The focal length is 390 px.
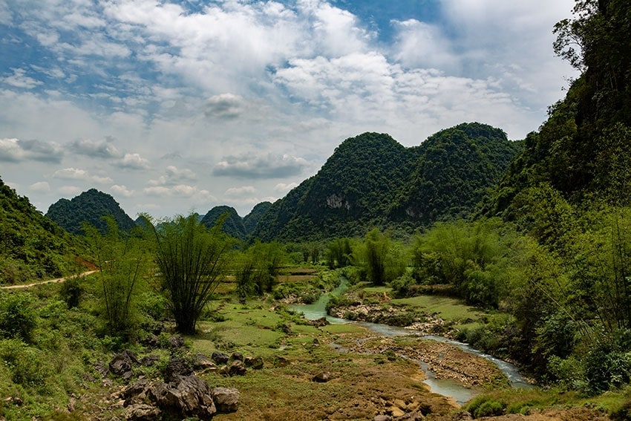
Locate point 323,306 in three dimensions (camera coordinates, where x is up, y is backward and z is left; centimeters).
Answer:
(-1071, -4322, -87)

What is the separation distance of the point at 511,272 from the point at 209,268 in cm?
1724

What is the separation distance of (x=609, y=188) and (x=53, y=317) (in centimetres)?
2224

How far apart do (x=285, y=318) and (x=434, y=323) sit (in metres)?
11.7

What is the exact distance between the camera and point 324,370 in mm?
17797

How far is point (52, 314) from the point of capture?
1658 centimetres

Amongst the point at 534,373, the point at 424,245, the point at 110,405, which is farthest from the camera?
the point at 424,245

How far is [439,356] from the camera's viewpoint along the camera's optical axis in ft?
69.0

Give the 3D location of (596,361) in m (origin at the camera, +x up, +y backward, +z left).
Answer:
(-4.31, -10.99, -7.99)

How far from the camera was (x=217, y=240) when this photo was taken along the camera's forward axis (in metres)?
23.7

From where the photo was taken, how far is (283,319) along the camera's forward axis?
99.1 ft

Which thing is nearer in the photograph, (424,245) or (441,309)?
(441,309)

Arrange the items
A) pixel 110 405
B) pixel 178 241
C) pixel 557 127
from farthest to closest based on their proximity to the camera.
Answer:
pixel 557 127
pixel 178 241
pixel 110 405

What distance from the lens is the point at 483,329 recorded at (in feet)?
76.9

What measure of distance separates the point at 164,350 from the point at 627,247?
18885 millimetres

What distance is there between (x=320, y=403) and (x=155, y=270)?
1638 cm

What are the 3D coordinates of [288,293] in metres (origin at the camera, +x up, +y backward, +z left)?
(-10.13, -47.09, 3.30)

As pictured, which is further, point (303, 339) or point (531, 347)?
point (303, 339)

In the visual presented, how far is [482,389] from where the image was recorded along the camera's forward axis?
1573 cm

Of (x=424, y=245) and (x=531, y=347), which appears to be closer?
(x=531, y=347)

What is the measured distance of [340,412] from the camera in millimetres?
12883

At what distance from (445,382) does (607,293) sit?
25.2 ft

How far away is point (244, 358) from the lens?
18000mm
